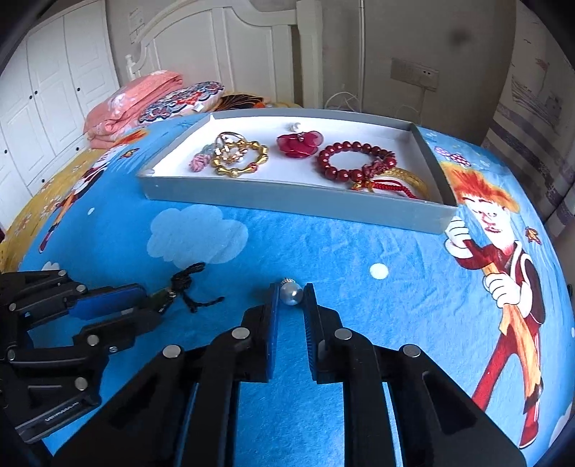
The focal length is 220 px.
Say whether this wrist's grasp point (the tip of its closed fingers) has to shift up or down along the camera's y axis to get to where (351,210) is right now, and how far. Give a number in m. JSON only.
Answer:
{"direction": "up", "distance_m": 0.056}

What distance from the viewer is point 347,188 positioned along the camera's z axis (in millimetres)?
187

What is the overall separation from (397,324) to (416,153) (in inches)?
7.77

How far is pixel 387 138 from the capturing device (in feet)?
0.795

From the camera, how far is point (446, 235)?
15.1 cm

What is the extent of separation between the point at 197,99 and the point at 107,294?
0.745 metres

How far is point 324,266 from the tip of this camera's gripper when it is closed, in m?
0.030

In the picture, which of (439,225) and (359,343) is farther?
(439,225)

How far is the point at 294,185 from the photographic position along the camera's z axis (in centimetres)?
15.0

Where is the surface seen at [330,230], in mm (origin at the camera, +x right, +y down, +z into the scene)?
(30, -5, 160)

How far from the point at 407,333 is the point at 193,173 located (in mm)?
242

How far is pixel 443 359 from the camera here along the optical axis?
0.093 meters

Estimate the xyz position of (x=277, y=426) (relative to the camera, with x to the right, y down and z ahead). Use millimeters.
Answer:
(-6, 96, 81)

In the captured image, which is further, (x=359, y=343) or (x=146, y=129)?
(x=146, y=129)

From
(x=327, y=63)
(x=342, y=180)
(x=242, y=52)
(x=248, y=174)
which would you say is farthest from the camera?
(x=242, y=52)

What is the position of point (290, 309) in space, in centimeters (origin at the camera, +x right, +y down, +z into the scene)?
(0.1, 4.2, 12.4)

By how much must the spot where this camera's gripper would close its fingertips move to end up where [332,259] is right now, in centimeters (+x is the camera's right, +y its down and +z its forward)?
(2.7, -2.2, 1.4)

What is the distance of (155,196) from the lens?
0.194 m

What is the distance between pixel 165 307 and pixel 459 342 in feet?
0.628

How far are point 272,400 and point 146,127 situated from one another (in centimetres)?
52.4

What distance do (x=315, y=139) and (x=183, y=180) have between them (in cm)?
13.5

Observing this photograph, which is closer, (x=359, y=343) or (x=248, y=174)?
(x=359, y=343)

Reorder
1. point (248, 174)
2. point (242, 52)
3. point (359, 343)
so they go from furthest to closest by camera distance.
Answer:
point (242, 52) > point (248, 174) > point (359, 343)

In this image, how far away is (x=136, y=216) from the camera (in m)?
0.188

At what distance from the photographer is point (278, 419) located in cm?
8.4

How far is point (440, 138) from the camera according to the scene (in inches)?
10.82

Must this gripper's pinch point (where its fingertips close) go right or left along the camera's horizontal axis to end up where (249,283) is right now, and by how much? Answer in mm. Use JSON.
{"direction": "left", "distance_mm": 26}
